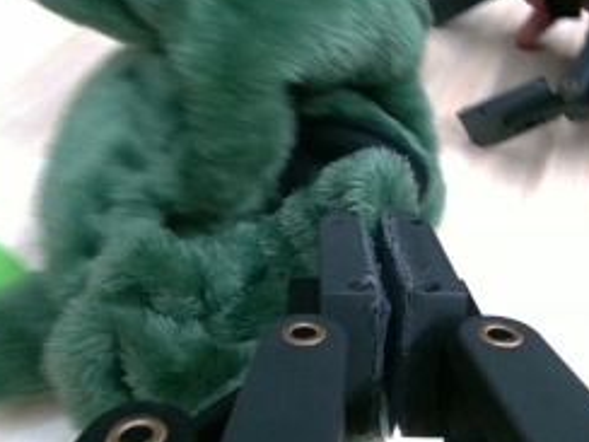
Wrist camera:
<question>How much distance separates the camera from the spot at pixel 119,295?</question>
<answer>0.123 m</answer>
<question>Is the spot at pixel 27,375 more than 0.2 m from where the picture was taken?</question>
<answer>nope</answer>
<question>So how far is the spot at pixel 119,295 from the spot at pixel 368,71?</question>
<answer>0.087 m</answer>
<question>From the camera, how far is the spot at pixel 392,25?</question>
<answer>0.140 m</answer>
